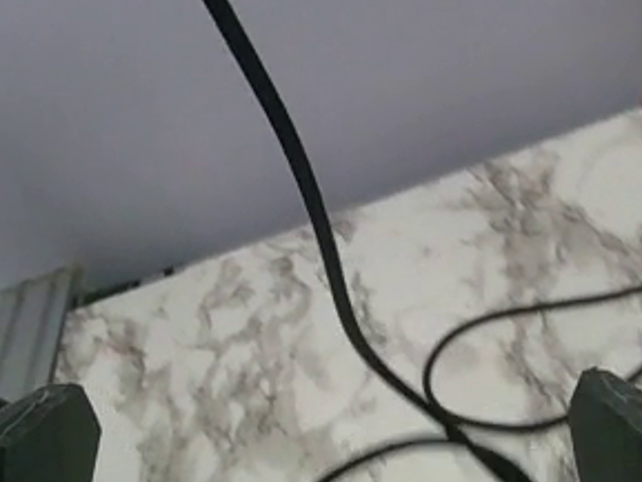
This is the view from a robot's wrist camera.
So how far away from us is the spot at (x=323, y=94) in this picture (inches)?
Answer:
approximately 26.8 in
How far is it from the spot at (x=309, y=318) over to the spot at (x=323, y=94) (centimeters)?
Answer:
approximately 19.4 cm
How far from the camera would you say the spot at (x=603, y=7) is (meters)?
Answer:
approximately 0.666 m
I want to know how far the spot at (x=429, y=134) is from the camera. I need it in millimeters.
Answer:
approximately 706 mm
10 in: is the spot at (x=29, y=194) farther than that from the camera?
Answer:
yes
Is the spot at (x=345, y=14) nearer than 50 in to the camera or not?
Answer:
yes
